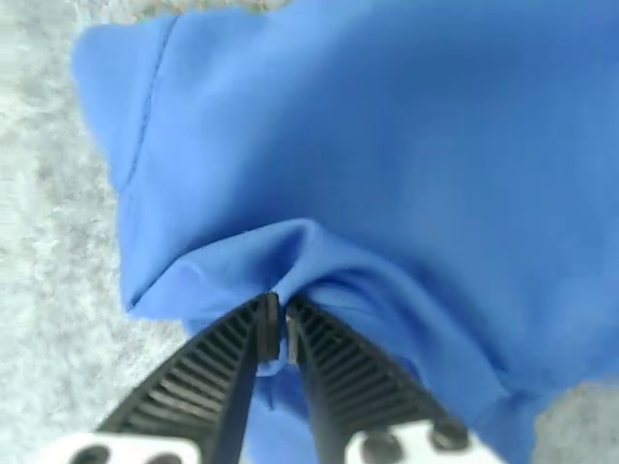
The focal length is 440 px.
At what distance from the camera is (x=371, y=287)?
0.143 m

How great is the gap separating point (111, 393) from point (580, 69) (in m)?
0.207

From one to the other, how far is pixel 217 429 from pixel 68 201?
11.5cm

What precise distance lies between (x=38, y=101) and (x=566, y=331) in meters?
0.202

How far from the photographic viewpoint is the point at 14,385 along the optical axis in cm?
17.5

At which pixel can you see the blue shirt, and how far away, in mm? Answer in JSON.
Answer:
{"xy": [406, 145], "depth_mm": 142}

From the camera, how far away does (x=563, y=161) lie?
0.480ft

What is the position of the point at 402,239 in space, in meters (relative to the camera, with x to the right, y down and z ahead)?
(0.032, 0.002, 0.148)

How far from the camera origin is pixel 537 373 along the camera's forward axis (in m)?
0.163

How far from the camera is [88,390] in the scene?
0.176m

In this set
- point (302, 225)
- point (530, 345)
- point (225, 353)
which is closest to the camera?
point (225, 353)

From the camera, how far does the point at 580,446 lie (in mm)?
187

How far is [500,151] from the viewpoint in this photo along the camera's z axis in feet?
0.474

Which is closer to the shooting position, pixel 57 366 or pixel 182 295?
pixel 182 295

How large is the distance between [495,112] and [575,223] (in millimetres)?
48

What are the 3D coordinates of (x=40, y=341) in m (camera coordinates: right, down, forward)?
(-0.104, 0.042, 0.171)

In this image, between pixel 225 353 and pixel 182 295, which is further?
pixel 182 295

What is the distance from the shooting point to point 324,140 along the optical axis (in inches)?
5.47
